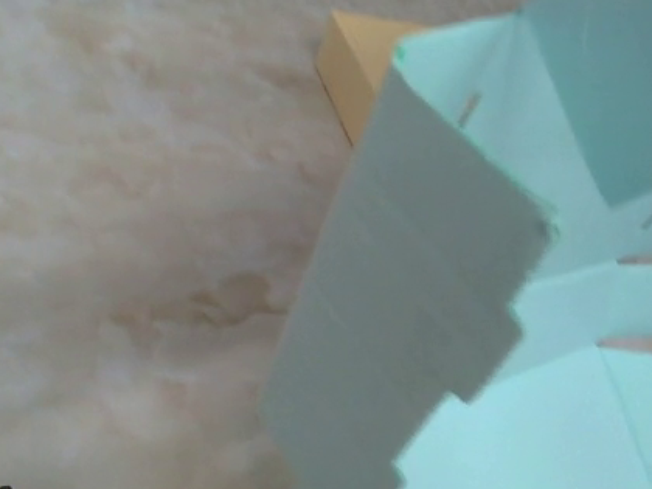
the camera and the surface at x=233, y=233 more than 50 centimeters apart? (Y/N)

N.

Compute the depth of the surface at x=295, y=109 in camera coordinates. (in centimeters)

40.1 centimeters.

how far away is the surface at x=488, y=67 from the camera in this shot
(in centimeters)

12.6 centimeters.

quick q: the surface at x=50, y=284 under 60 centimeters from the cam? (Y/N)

Y.

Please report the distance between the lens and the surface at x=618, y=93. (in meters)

0.117 meters.

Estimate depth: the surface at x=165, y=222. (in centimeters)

29.6 centimeters.

